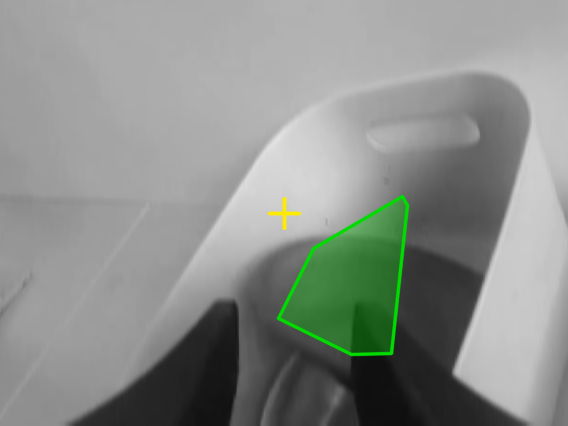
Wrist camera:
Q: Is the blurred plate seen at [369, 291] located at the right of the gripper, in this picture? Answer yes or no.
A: Yes.
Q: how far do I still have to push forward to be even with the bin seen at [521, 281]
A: That'd be 6.6 centimeters.
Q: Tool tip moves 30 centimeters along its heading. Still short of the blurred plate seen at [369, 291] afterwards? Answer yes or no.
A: No.
